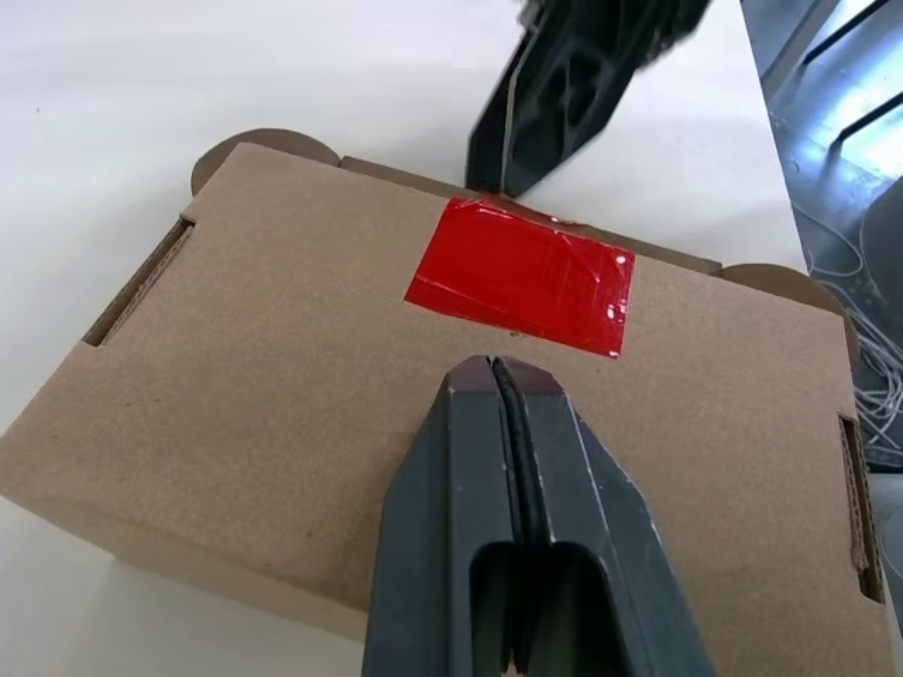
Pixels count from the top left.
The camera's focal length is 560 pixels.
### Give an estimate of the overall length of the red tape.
1.8 in.

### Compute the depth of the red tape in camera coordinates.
4.7 in.

